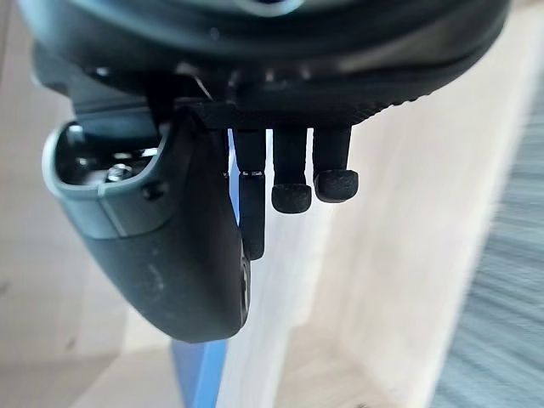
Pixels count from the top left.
Prompt: How far away from the viewer does pixel [169, 55] sit?
Response: About 4.6 cm.

Prompt: How far away from the viewer does pixel [166, 331] sit?
Response: About 7.0 cm.

Prompt: How far away from the viewer does pixel [253, 252] sit?
Response: About 14.1 cm.

